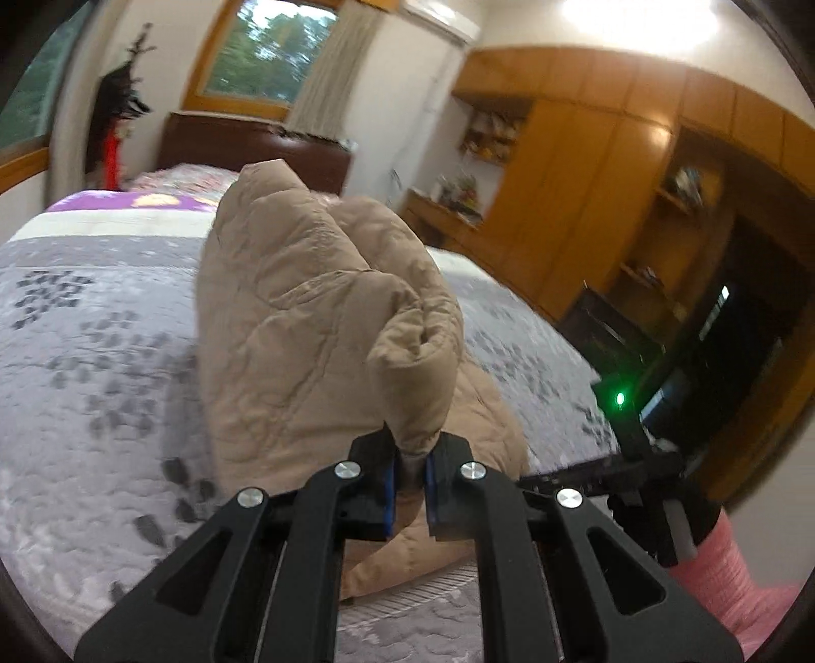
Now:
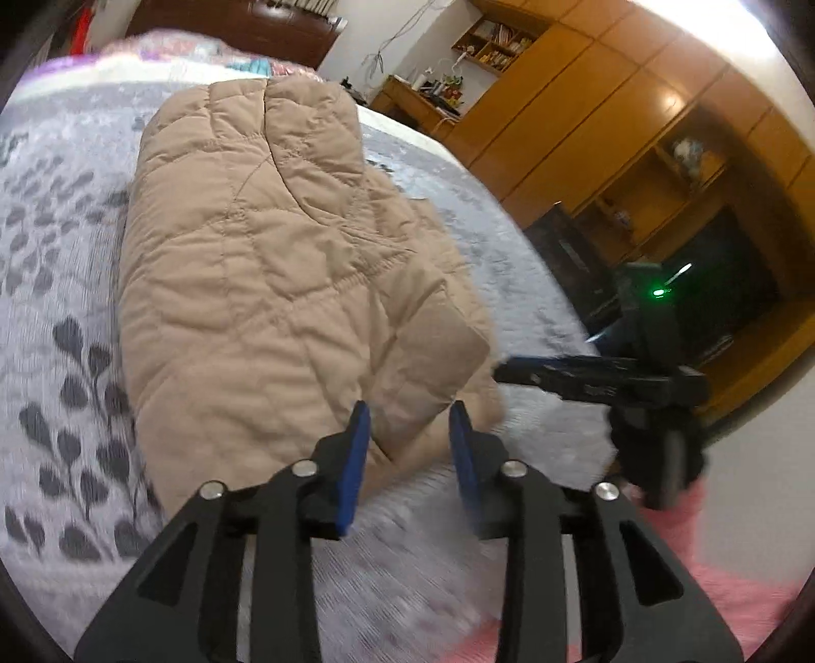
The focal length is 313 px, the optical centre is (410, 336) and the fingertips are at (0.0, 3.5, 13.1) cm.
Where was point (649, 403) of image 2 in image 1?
[636, 485]
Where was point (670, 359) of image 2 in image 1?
[639, 447]
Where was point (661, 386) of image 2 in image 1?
[639, 470]
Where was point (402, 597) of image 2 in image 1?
[452, 655]
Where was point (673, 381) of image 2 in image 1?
[646, 463]
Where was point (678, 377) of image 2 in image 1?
[650, 458]
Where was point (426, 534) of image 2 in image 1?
[475, 608]
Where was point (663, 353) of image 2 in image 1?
[632, 444]
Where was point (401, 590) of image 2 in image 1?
[453, 651]
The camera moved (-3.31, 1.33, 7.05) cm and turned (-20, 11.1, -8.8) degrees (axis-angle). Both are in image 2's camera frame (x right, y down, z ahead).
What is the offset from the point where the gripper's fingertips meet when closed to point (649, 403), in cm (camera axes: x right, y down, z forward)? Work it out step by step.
Match in image 1: (636, 485)
Lens distortion: large, but it has little effect on this depth
Corrected for the turn = (636, 485) rotated by (20, -11.1, 8.8) degrees = (525, 380)
Disparity in x = 525 - 649 = -124 px
Pixels from centre = 525 - 410 = 115 px
Depth = (focal length * move right - pixels from centre * move ahead) / disparity = (313 * (-3.31) - 115 * 7.05) / (-124) = (-1036.03 - 810.75) / (-124) = -1846.78 / (-124) = 14.9 cm
Right of the camera: about 14.9 cm
Down from the camera: about 4.2 cm
Offset = (right, down, depth) - fingertips = (14.9, 4.2, 14.9) - (0.0, 3.5, 13.1) = (14.9, 0.7, 1.8) cm
Is that point where the fingertips would close? no
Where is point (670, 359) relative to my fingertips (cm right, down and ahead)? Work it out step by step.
Match in image 1: (639, 447)
Lens distortion: too large to triangulate
Depth by eye: about 15.0 cm
Right of the camera: about 16.8 cm
Down from the camera: about 1.5 cm
Offset = (right, down, depth) - fingertips = (16.8, 1.5, 15.0) - (0.0, 3.5, 13.1) = (16.8, -2.0, 1.9) cm
Is that point where the fingertips would close? no
